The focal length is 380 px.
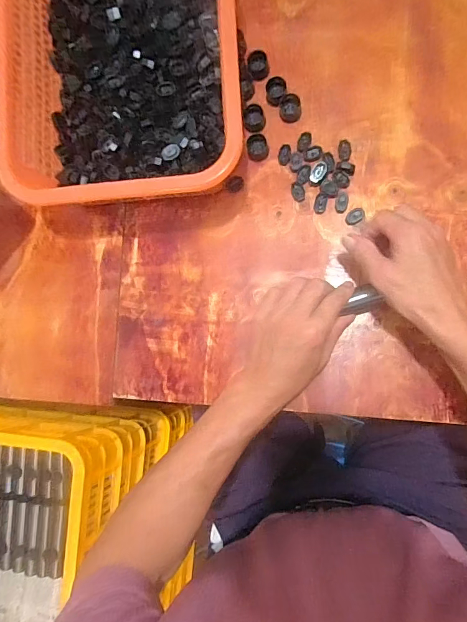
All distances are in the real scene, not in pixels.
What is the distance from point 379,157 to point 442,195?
0.273 ft

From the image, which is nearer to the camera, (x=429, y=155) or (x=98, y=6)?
(x=429, y=155)

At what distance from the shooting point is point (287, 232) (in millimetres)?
446

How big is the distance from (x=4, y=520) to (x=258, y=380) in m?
0.69

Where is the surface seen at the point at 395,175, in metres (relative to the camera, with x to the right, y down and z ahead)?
(0.188, -0.152, 0.429)

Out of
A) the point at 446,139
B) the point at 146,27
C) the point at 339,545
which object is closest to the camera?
the point at 339,545

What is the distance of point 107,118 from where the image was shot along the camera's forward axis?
47.6 centimetres

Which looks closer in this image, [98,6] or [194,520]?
[194,520]

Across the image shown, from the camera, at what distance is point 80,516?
51.6 centimetres

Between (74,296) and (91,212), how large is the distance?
107 millimetres

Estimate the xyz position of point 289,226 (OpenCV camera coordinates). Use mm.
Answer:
(70, -95, 446)

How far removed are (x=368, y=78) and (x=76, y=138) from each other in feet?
1.14

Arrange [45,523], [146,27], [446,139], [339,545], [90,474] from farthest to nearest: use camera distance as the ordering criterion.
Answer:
[45,523] > [90,474] > [146,27] > [446,139] > [339,545]

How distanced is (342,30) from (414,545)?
56.3cm

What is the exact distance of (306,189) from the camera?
44.5cm

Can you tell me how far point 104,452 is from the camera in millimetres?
587

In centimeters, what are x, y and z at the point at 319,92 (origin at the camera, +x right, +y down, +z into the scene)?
(10.5, -25.4, 45.9)

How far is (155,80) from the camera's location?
47.0 centimetres

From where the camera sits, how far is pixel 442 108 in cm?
42.5

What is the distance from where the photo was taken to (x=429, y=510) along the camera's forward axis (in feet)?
1.48

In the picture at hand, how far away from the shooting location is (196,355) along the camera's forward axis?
17.68 inches

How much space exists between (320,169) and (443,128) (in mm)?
147

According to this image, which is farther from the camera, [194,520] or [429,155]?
[429,155]
